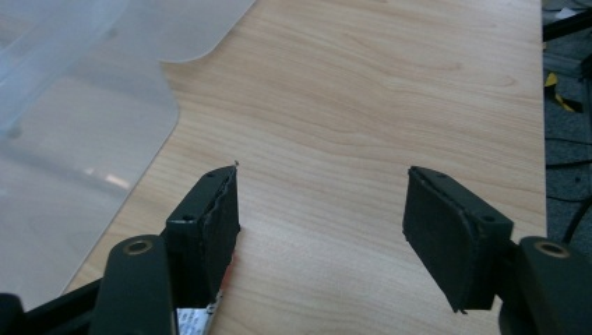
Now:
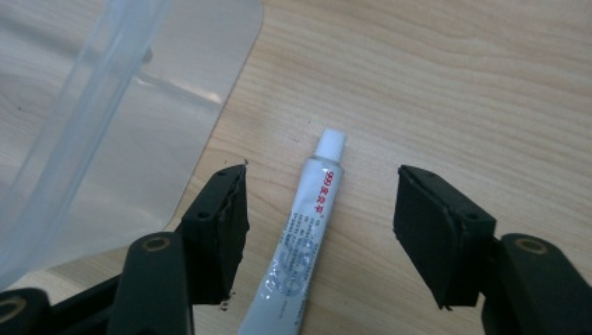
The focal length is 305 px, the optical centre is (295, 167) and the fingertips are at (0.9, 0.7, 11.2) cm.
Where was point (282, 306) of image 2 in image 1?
out of view
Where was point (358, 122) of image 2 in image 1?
[256, 205]
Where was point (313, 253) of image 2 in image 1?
out of view
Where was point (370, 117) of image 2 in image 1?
[268, 200]
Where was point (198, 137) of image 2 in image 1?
[99, 222]
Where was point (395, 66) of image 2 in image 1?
[292, 155]
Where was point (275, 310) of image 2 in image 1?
out of view
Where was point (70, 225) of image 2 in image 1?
out of view
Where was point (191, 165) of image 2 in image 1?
[86, 251]
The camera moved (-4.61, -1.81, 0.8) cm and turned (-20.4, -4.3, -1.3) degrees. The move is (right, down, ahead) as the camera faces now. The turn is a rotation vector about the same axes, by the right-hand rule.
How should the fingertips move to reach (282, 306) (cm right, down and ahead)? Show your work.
Match in image 1: out of view, so can't triangulate
Depth ~ 15.6 cm
Right of the camera = (x - centre x) * depth / focal length = (282 - 295) * 15.6 / 305 = -0.7 cm
Down from the camera = (y - centre y) * depth / focal length = (306 - 167) * 15.6 / 305 = 7.1 cm
From the fingertips = (right, down, depth) - fingertips = (-0.7, 7.1, 15.6) - (0.9, 0.7, 11.2) = (-1.6, 6.4, 4.4) cm
Between the fingers? no
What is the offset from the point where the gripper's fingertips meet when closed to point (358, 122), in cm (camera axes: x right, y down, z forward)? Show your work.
Match in image 1: (256, 205)
Lens distortion: small
Without the rotation = (256, 205) rotated by (20.4, 4.3, 1.3) degrees = (279, 94)
Shift in x = 279 - 358 = -79 px
Pixels from centre = 279 - 295 = -16 px
Depth = (focal length * move right - pixels from centre * move ahead) / shift = (305 * (-4.61) - (-16) * 0.8) / (-79) = (-1406.05 - (-12.8)) / (-79) = -1393.25 / (-79) = 17.6 cm
Right of the camera = (x - centre x) * depth / focal length = (358 - 295) * 17.6 / 305 = 3.6 cm
Down from the camera = (y - centre y) * depth / focal length = (122 - 167) * 17.6 / 305 = -2.6 cm
From the fingertips = (right, down, depth) - fingertips = (3.6, -2.6, 17.6) - (0.9, 0.7, 11.2) = (2.7, -3.3, 6.4) cm
Between the fingers? no
